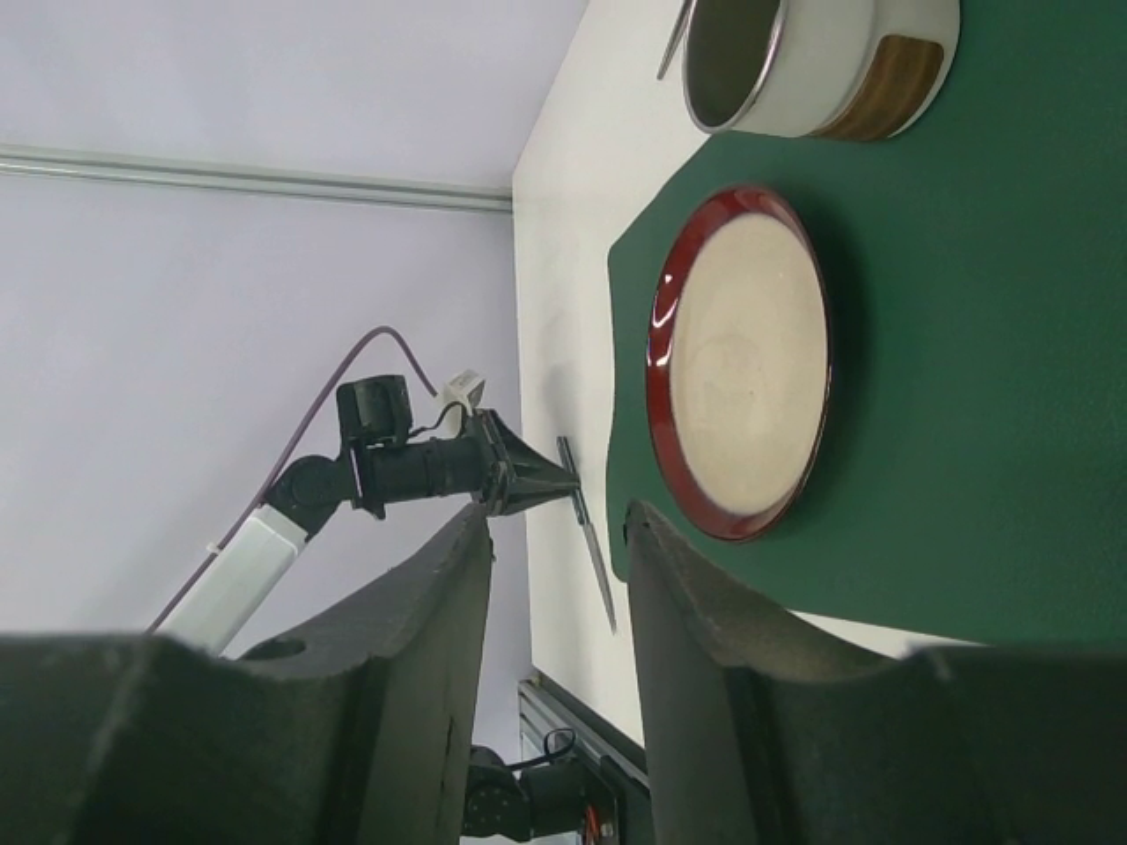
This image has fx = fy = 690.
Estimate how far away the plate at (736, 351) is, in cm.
37.4
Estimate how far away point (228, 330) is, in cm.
94.5
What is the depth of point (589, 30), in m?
0.681
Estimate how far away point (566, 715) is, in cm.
77.0
